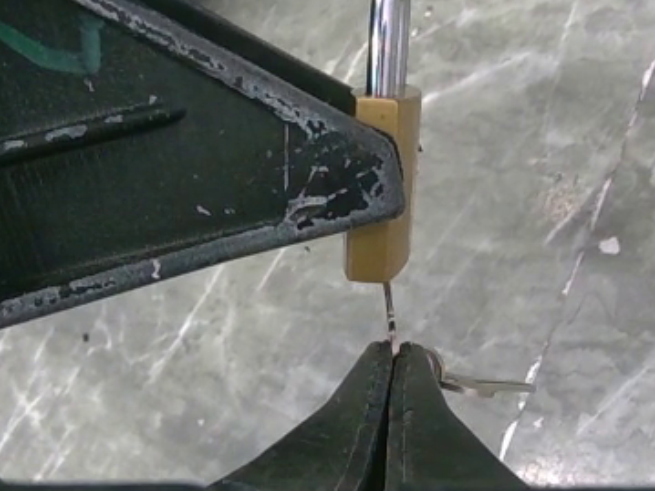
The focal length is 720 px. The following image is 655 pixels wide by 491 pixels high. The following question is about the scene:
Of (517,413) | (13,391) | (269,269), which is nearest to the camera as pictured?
(517,413)

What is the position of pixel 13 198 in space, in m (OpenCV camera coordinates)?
(-0.047, -0.007, 0.116)

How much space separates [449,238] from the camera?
0.26 m

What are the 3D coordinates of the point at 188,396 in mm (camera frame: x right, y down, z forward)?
(-65, 73, 352)

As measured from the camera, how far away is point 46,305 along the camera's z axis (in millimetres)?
111

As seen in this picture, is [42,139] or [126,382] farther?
[126,382]

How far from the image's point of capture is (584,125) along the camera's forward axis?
0.23 meters

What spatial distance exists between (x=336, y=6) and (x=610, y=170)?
0.529ft

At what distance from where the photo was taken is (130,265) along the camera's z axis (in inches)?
4.40

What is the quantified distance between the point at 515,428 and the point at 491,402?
0.01 meters

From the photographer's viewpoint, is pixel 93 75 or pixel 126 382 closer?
pixel 93 75

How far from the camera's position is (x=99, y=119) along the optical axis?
11.2cm

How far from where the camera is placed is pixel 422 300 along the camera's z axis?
265mm

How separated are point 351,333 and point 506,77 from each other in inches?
4.52

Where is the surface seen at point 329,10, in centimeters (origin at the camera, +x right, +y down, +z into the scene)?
(0.2, -10.7, 33.3)

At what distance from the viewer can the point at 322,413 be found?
4.10 inches

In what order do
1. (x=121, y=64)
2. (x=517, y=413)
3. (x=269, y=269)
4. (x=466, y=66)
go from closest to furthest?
(x=121, y=64) < (x=517, y=413) < (x=466, y=66) < (x=269, y=269)

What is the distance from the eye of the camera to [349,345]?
28.6 centimetres

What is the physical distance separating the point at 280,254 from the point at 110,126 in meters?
0.21

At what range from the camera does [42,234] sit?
0.12 m

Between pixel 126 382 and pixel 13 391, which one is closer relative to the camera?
pixel 126 382

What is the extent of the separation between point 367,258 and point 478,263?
13.7cm

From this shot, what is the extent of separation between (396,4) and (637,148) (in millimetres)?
135
